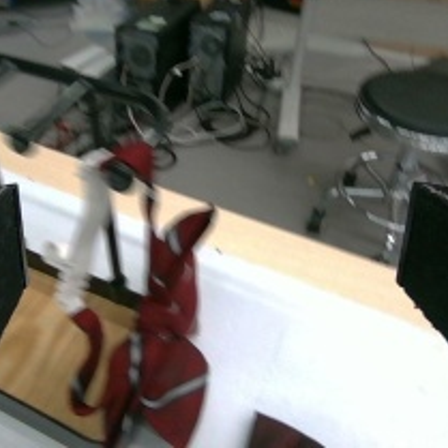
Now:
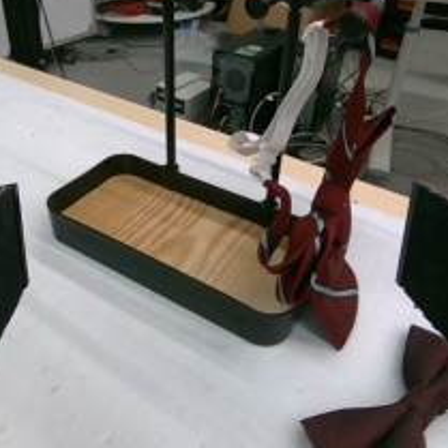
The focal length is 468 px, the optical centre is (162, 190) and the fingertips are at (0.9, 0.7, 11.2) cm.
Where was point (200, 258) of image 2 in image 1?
[43, 356]
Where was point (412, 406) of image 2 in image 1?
out of view
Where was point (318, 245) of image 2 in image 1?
[134, 376]
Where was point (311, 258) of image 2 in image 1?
[127, 390]
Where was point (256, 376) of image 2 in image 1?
out of view
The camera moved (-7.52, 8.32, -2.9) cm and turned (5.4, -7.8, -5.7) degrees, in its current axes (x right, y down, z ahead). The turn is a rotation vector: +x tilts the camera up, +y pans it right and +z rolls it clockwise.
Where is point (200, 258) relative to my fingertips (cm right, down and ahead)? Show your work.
Same point in image 1: (43, 356)
Lens distortion: small
With the camera's turn undone = (43, 356) rotated by (-5.4, 7.8, 5.7) degrees = (88, 392)
Disparity in y = 392 − 258 = 134 px
Pixels from centre = 392 − 190 = 202 px
Depth = (focal length × move down − pixels from centre × move ahead) / disparity = (468 × 8.32 − 202 × (-2.9)) / 134 = (3893.76 − (-585.8)) / 134 = 4479.56 / 134 = 33.4 cm
Right of the camera = (x − centre x) × depth / focal length = (200 − 162) × 33.4 / 468 = 2.7 cm
Down from the camera = (y − centre y) × depth / focal length = (258 − 190) × 33.4 / 468 = 4.9 cm
From the fingertips = (right, down, depth) − fingertips = (2.7, 4.9, 33.4) − (0.9, 0.7, 11.2) = (1.8, 4.2, 22.2) cm
Would the fingertips close on that exact spot? no
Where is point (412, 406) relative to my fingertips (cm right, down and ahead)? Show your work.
Same point in image 1: out of view, so can't triangulate
Estimated depth ≈ 23.2 cm
Right of the camera ≈ 12.5 cm
Down from the camera ≈ 10.9 cm
From the fingertips = (right, down, depth) − fingertips = (12.5, 10.9, 23.2) − (0.9, 0.7, 11.2) = (11.6, 10.2, 12.0) cm
Would the fingertips close on that exact spot? no
